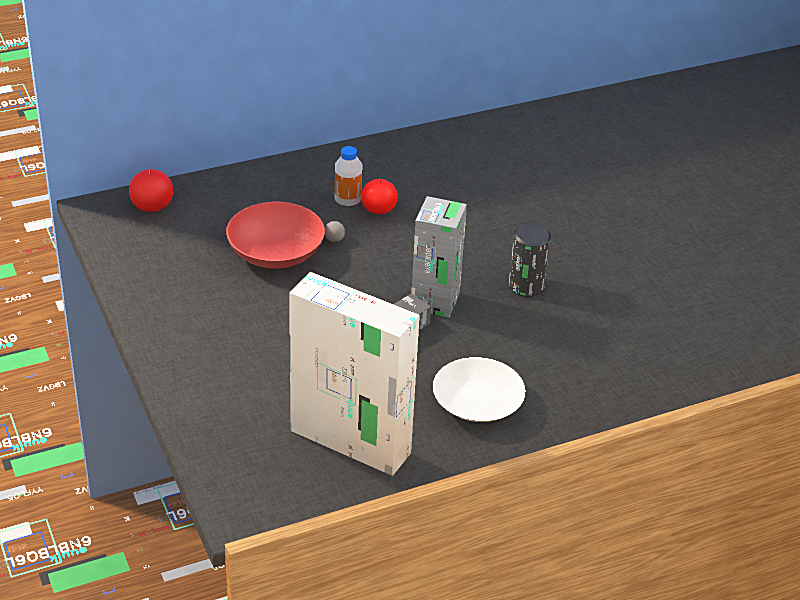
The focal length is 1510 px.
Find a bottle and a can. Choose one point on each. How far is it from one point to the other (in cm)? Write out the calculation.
Bottle: at (348, 177), depth ≈ 290.0 cm
Can: at (529, 260), depth ≈ 269.2 cm
Gap across the image ≈ 36.9 cm
Depth gap = 290.0 − 269.2 = 20.8 cm
Straight-line distance = √(gap across the image² + depth gap²) = √(36.9² + 20.8²) = 42.4 cm
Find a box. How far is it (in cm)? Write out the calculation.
Location: (439, 254)
Edges: (432, 313), (442, 199)
Apparent size = √((442 − 432)² + (313 − 199)²) = 114 px
Real size ≈ 21.2 cm
Distance = focal length × real size ÷ apparent size = 1510 × 21.2 ÷ 114 = 280.8 cm
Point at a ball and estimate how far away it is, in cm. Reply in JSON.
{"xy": [334, 231], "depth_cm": 282.4}
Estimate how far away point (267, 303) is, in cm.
270.6
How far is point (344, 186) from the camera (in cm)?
291.4
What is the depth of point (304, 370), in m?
2.357
